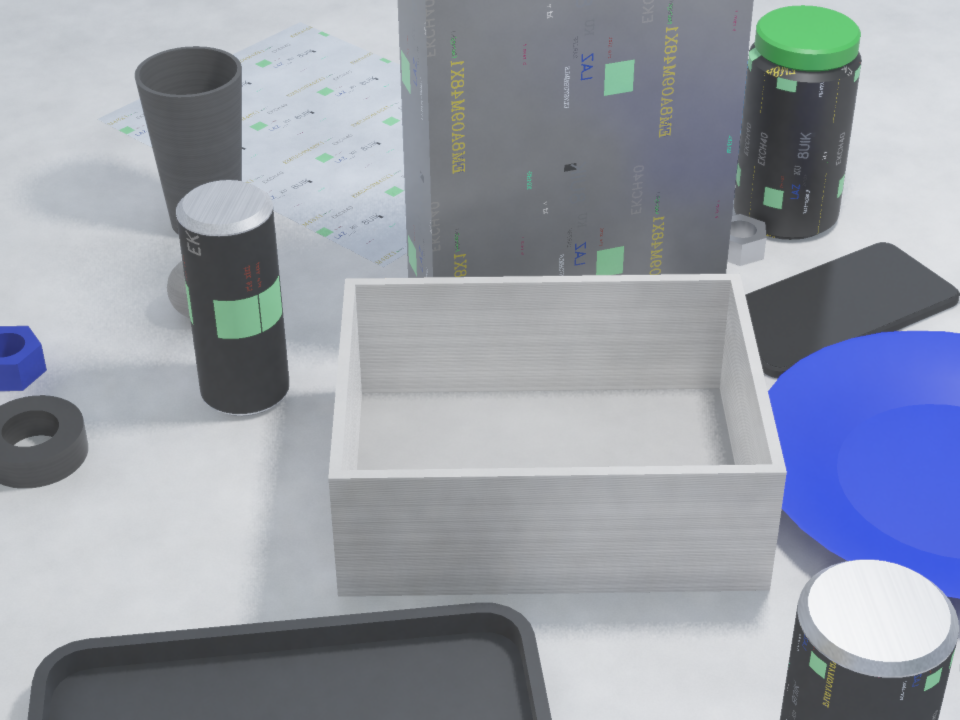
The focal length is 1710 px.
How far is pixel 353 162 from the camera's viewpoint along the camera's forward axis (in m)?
1.22

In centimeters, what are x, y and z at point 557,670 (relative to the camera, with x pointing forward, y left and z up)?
(84.2, -3.8, -15.3)

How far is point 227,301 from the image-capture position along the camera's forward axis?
0.94 meters

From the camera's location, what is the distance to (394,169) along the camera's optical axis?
47.88 inches

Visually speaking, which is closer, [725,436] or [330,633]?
[330,633]

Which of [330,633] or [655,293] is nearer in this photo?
[330,633]

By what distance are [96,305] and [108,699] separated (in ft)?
1.10

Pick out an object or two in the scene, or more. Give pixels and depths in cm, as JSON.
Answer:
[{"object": "nut", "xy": [746, 240], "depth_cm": 111.2}, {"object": "can", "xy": [234, 296], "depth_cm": 94.2}]

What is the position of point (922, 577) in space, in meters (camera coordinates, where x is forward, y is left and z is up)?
(0.721, -0.187, -0.092)

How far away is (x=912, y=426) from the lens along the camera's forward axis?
0.98 metres

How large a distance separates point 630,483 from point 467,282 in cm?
18.3

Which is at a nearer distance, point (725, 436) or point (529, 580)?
point (529, 580)

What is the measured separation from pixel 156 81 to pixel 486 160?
273mm

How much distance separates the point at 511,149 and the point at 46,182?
0.40 metres

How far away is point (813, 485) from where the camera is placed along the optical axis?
0.93 m

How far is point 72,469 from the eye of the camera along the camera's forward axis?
3.146 ft

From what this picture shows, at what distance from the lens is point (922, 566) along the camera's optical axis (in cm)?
88.3

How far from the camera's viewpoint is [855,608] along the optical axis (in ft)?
2.32
